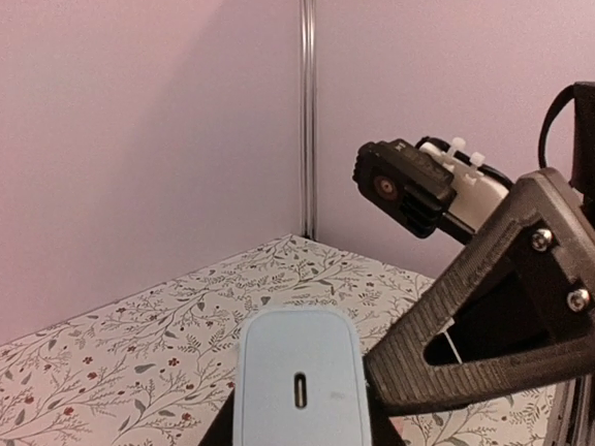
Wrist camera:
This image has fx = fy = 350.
| the spot at (431, 242) distance from lens (centimetres) | 74.7 |
| Distance (the spot at (431, 242), the spot at (94, 318)) (centimetres) | 70.6 |
| 3D dist the spot at (415, 332) to the spot at (180, 153) (centimetres) | 65.2 |
| the spot at (364, 291) vs the spot at (415, 332) nearer camera | spot at (415, 332) |
| camera depth of the spot at (409, 99) (centimetres) | 69.9 |
| the spot at (94, 318) compared to the spot at (97, 384), nearer | spot at (97, 384) |
